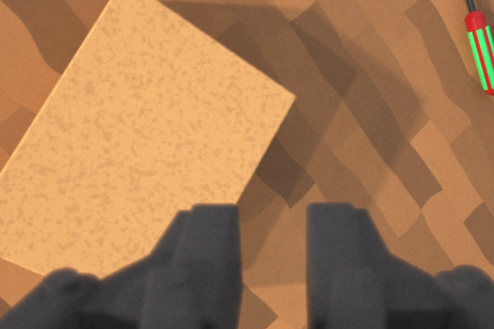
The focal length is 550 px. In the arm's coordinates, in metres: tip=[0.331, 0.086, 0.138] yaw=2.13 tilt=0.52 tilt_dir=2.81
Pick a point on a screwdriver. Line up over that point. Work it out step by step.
Screwdriver: at (478, 31)
Spot straight below the gripper: (158, 179)
Gap right in the image: about 0.182 m
Gap up in the image: about 0.069 m
Image right, in the arm's axes = (cos(yaw), sin(yaw)) = (cos(2.13), sin(2.13)) = (-0.531, 0.848)
Image up, in the arm's axes = (-sin(yaw), cos(yaw)) = (-0.848, -0.531)
Move = gap right * image right + gap up * image up = 0.182 * (-0.531, 0.848) + 0.069 * (-0.848, -0.531) = (-0.155, 0.118) m
Goal = tip + move = (0.331, 0.086) + (-0.155, 0.118) = (0.176, 0.204) m
Length of the move = sqrt((-0.155)^2 + 0.118^2) = 0.195 m
Lined up before the move (within 0.02 m)? 0.195 >= 0.02, so no
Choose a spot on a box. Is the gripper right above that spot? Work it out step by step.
Box: at (129, 142)
Spot straight below the gripper: (158, 179)
Gap right in the image: about -0.010 m
Gap up in the image: about 0.014 m
Image right, in the arm's axes = (cos(yaw), sin(yaw)) = (cos(2.13), sin(2.13)) = (-0.531, 0.848)
Image up, in the arm's axes = (-sin(yaw), cos(yaw)) = (-0.848, -0.531)
Move = gap right * image right + gap up * image up = -0.010 * (-0.531, 0.848) + 0.014 * (-0.848, -0.531) = (-0.007, -0.016) m
Goal = tip + move = (0.331, 0.086) + (-0.007, -0.016) = (0.324, 0.070) m
Length of the move = sqrt((-0.007)^2 + (-0.016)^2) = 0.017 m
Lined up (within 0.02 m)? 0.017 < 0.02, so yes
